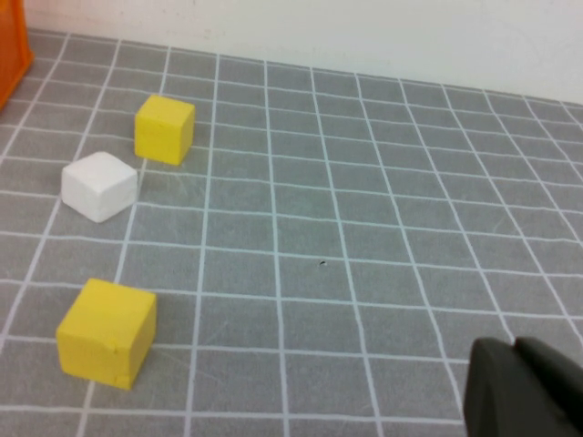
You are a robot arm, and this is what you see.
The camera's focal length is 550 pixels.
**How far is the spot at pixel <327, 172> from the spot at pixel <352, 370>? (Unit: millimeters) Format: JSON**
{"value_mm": 196}

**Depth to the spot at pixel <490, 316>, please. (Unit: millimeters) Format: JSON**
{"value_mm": 367}

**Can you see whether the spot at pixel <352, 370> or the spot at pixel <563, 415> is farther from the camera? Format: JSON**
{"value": "spot at pixel <352, 370>"}

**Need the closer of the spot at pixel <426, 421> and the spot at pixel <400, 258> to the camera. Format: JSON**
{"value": "spot at pixel <426, 421>"}

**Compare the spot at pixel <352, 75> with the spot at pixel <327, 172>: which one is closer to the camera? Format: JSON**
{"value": "spot at pixel <327, 172>"}

